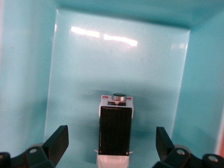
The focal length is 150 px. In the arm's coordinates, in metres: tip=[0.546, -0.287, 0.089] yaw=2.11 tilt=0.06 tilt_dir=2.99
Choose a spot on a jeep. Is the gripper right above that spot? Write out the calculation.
Jeep: pixel (115, 131)
Where the gripper would land: (113, 118)
Offset right in the picture ≈ 0.002 m
Offset up in the picture ≈ -0.016 m
Picture right, in the arm's axes = (cos(yaw), sin(yaw)) = (cos(2.11), sin(2.11)) = (-0.513, 0.858)
Picture up, in the arm's axes = (-sin(yaw), cos(yaw)) = (-0.858, -0.513)
Move = offset right * picture right + offset up * picture up = 0.002 * (-0.513, 0.858) + (-0.016) * (-0.858, -0.513) = (0.013, 0.010) m
New position = tip + move = (0.546, -0.287) + (0.013, 0.010) = (0.559, -0.277) m
Length of the move = sqrt(0.013^2 + 0.010^2) = 0.016 m
Lined up (within 0.02 m)? 0.016 < 0.02, so yes
